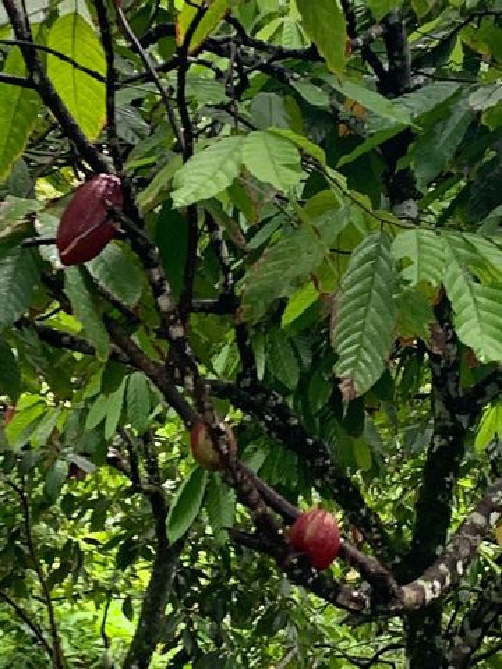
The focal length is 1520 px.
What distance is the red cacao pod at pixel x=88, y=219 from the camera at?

Looks like 233.9 cm.

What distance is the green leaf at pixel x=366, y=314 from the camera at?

Looks like 242.1 cm.

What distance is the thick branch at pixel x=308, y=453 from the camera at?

Looks like 328.6 cm.

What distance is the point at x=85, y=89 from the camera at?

Looks like 250.7 cm.

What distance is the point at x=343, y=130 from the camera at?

Looks like 369.2 cm.

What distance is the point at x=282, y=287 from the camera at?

Looks like 246.2 cm.

